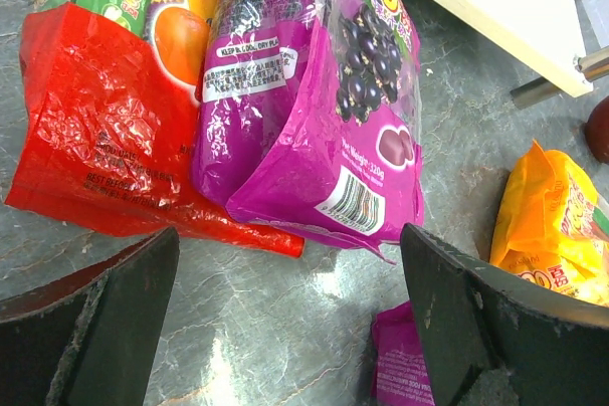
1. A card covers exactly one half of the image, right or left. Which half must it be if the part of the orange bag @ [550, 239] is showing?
Left.
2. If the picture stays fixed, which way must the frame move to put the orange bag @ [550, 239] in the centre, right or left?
Right.
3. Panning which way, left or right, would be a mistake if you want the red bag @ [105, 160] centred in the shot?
Right.
